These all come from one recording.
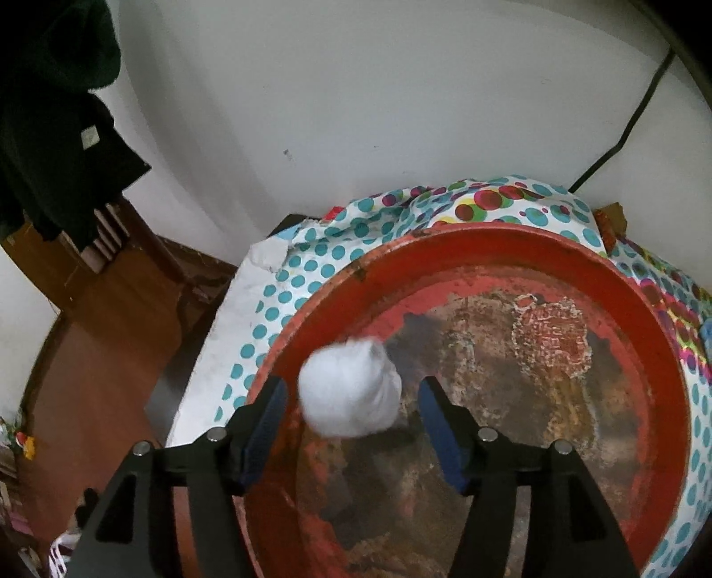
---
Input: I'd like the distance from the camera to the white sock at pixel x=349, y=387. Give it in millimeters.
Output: 126
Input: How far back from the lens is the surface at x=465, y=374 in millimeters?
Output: 166
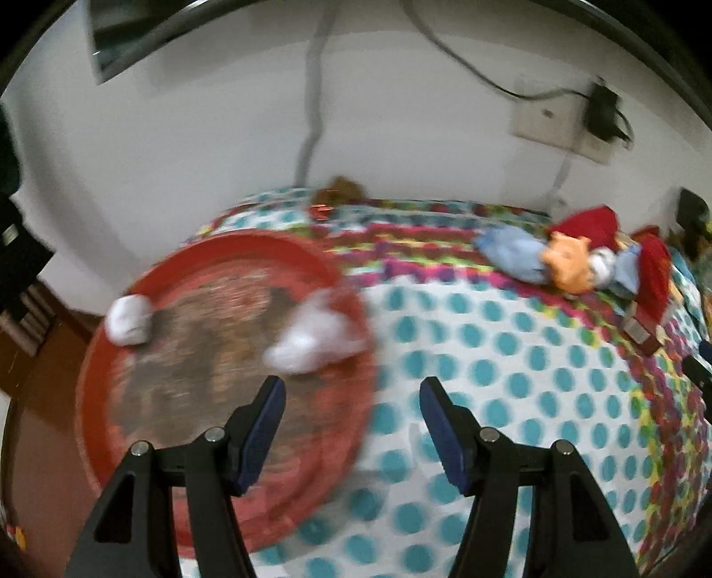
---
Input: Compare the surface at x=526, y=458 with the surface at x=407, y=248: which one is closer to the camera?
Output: surface at x=526, y=458
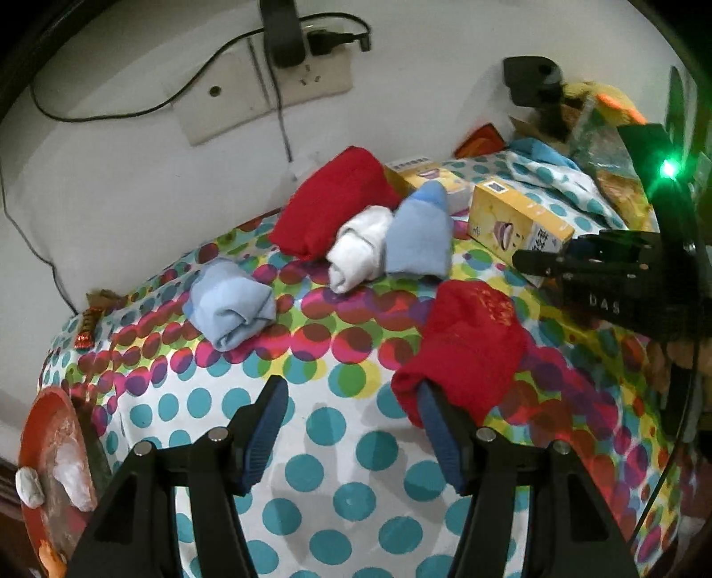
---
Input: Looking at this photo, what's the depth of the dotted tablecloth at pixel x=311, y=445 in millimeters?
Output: 151
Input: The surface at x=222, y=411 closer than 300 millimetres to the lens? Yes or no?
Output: yes
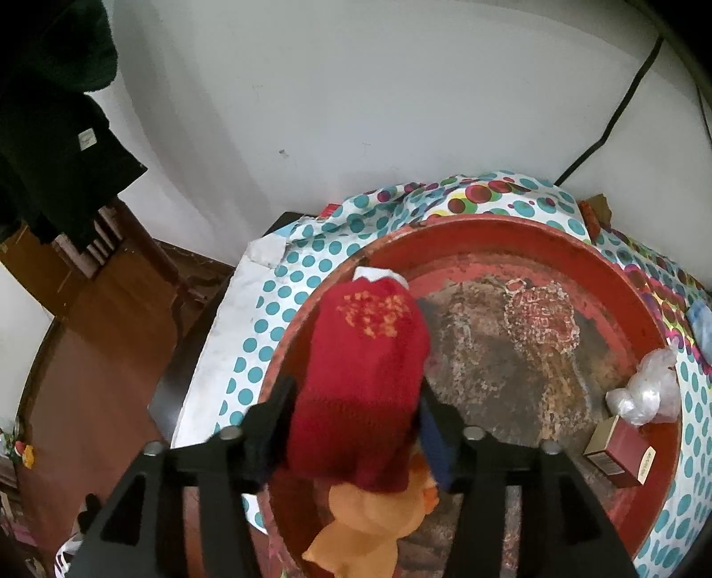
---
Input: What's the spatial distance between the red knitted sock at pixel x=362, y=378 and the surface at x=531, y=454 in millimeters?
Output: 65
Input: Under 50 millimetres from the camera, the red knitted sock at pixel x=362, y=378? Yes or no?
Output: no
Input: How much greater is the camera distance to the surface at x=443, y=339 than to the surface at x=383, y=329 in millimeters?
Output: 86
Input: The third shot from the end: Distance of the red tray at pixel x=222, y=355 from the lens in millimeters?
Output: 236
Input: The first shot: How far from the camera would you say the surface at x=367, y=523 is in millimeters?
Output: 123
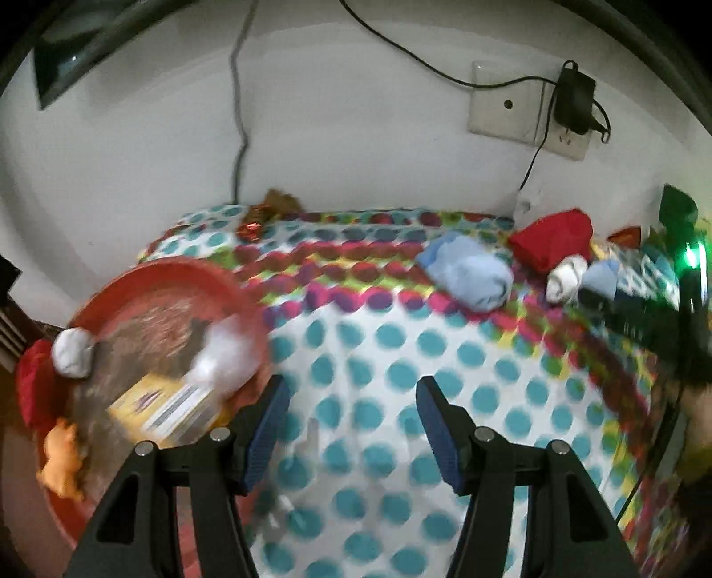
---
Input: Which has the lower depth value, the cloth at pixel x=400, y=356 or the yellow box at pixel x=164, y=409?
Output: yellow box
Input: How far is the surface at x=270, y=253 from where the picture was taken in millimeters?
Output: 291
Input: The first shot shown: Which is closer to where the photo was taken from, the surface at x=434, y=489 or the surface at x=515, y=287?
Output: surface at x=434, y=489
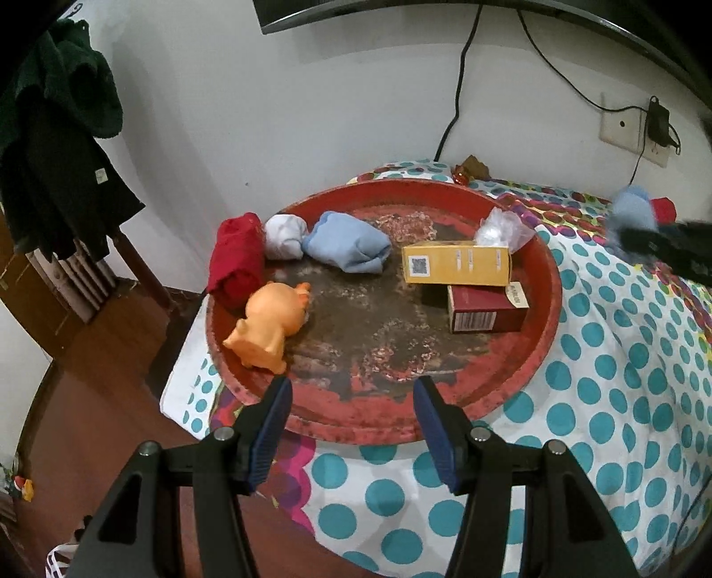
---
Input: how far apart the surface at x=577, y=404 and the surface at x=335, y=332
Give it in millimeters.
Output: 209
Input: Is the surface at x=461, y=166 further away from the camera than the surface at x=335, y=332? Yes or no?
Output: yes
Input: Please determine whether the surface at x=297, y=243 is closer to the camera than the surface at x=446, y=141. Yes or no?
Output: yes
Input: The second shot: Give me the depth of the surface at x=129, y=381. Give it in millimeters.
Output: 223
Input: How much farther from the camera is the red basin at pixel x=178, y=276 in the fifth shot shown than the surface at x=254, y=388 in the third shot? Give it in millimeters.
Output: 78
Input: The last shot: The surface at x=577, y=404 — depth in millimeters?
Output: 140
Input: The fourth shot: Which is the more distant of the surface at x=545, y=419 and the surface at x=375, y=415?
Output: surface at x=545, y=419
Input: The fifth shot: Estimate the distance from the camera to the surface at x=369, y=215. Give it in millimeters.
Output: 326
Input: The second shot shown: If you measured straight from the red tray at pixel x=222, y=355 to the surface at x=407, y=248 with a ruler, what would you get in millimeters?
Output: 225
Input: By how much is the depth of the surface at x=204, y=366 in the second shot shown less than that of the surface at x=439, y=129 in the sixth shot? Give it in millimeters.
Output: 136
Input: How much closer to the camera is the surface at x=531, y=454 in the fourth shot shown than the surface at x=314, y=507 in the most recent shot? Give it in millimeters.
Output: 77
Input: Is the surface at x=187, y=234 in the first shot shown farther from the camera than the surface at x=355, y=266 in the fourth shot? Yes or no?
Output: yes
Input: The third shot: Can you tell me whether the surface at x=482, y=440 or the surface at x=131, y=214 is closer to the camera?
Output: surface at x=482, y=440
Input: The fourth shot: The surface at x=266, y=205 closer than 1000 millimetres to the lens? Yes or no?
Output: yes
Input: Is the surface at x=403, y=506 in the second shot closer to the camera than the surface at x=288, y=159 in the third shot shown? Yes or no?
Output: yes
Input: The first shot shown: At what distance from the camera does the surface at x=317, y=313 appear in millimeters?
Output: 171
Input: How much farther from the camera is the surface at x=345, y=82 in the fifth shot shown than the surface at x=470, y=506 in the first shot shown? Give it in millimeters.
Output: 93
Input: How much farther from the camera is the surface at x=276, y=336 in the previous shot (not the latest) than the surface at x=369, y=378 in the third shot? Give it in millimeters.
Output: 57
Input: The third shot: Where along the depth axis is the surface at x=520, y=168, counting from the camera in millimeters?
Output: 259
